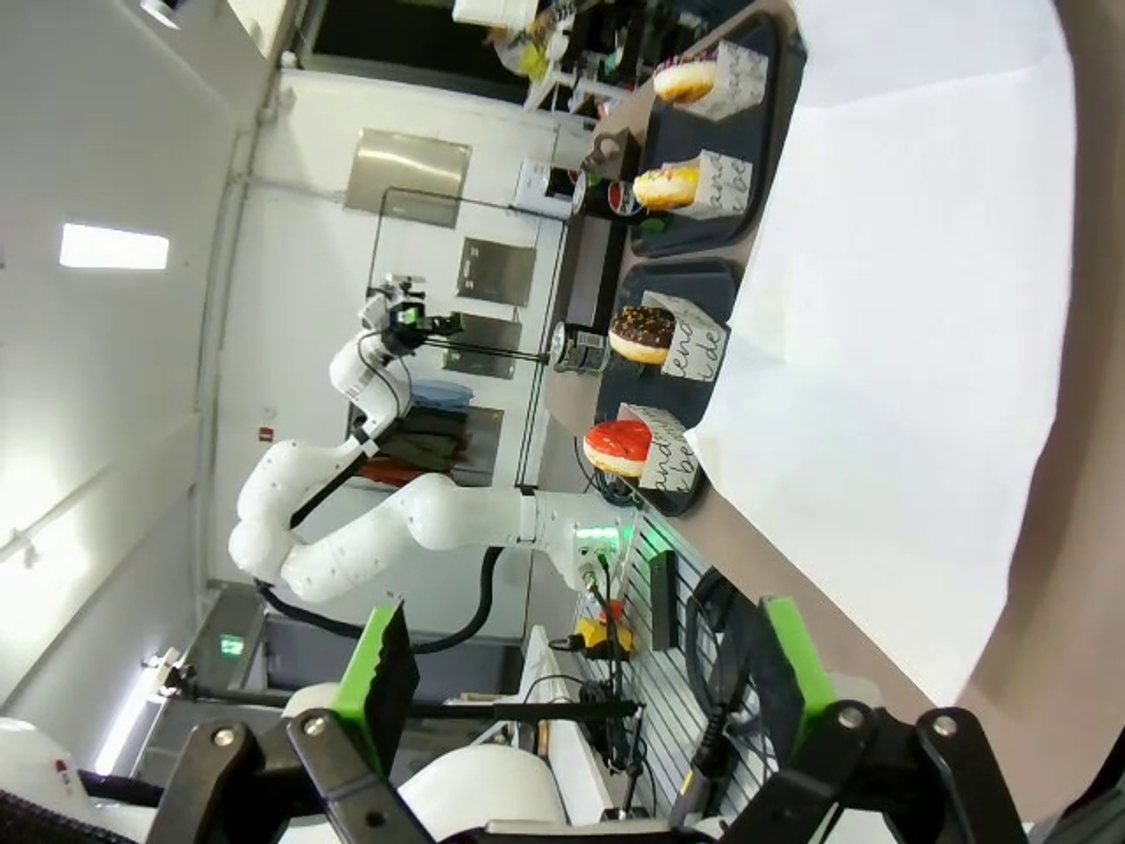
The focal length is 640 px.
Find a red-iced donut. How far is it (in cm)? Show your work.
Position in the image: (616, 443)
Opposite edges: (609, 472), (622, 421)
Apparent size = √((622 − 609)² + (472 − 421)²) = 53 px
Actual size ≈ 5.4 cm
Distance = focal length × actual size / apparent size = 640 × 5.4 / 53 = 65.2 cm
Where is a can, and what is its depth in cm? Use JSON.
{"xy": [580, 350], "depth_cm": 100.8}
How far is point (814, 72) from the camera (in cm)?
42.4
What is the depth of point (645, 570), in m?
1.043
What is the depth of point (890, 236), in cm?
36.0
